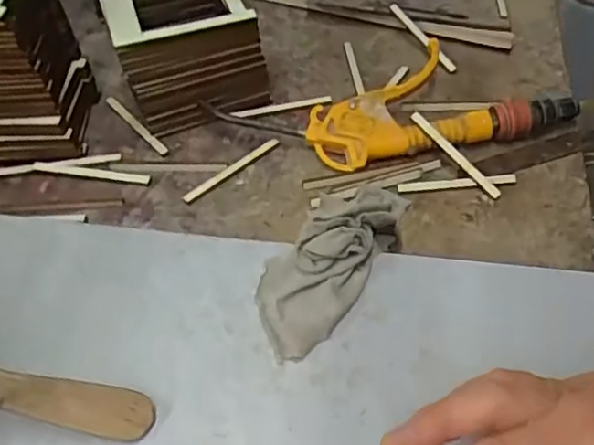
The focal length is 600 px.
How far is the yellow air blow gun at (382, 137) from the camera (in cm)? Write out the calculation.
Edges: (312, 149), (572, 97)
Physical size ≈ 19.3 cm
Size in the image = √((572 - 312)² + (149 - 97)²) = 265 px
Depth = focal length · physical size / size in the image = 600 · 19.3 / 265 = 43.7 cm
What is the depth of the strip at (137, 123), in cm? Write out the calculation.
Edges: (107, 97), (167, 156)
Physical size ≈ 6.1 cm
Size in the image = √((167 - 107)² + (156 - 97)²) = 84 px
Depth = focal length · physical size / size in the image = 600 · 6.1 / 84 = 43.6 cm
